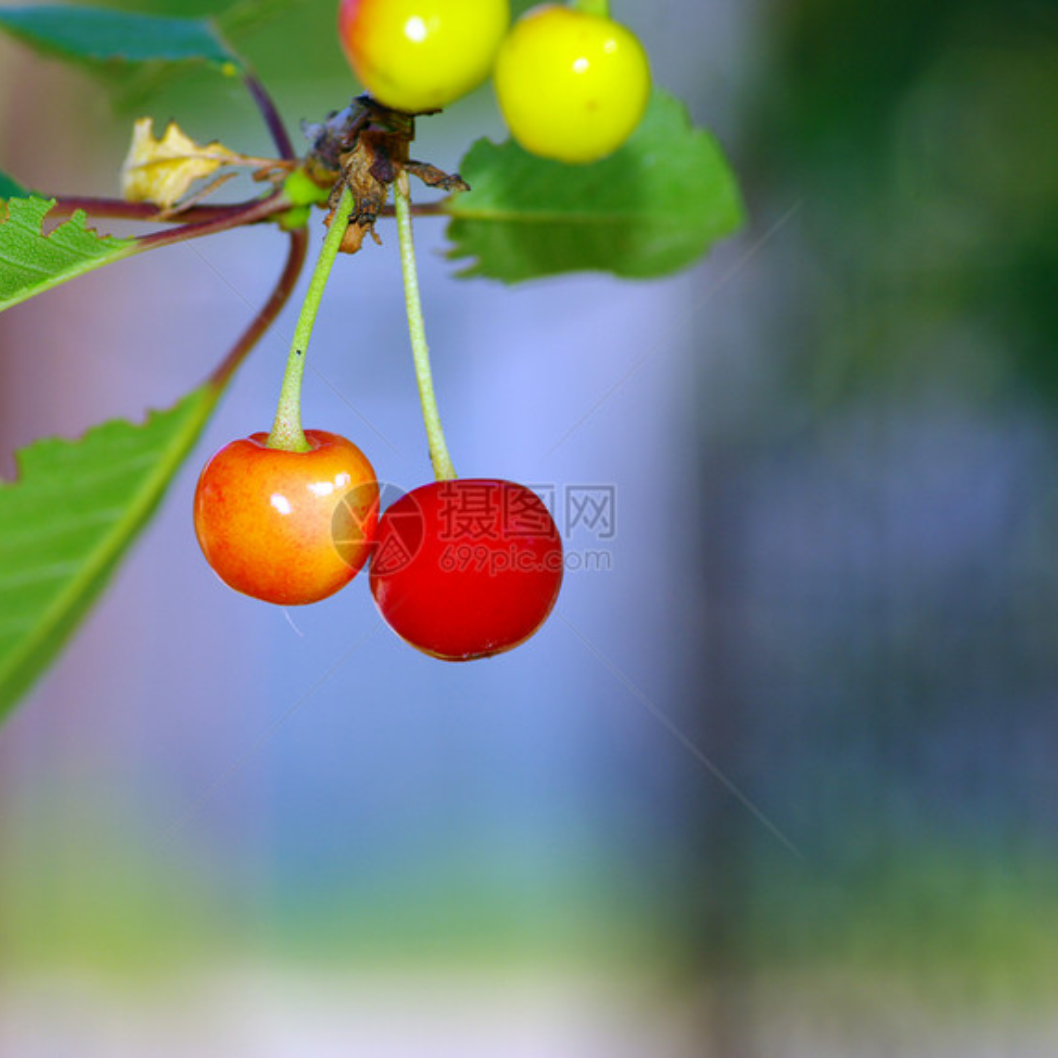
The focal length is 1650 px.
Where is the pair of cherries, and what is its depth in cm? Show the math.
Location: (408, 549)
Endpoints: (197, 493), (556, 590)
Size in pixels = √((556 - 197)² + (590 - 493)²) = 372 px
Physical size ≈ 3.4 cm
Depth = focal length · physical size / size in pixels = 1650 · 3.4 / 372 = 15.1 cm
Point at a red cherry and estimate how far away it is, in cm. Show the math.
Location: (466, 567)
Endpoints: (373, 593), (562, 541)
Size in pixels = √((562 - 373)² + (593 - 541)²) = 196 px
Physical size ≈ 1.8 cm
Depth = focal length · physical size / size in pixels = 1650 · 1.8 / 196 = 15.2 cm
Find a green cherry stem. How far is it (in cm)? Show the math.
Location: (419, 332)
Endpoints: (397, 173), (441, 480)
Size in pixels = √((441 - 397)² + (480 - 173)²) = 310 px
Physical size ≈ 2.9 cm
Depth = focal length · physical size / size in pixels = 1650 · 2.9 / 310 = 15.4 cm
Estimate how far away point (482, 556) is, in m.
0.150
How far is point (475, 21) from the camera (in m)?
0.138
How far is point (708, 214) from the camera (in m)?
0.212
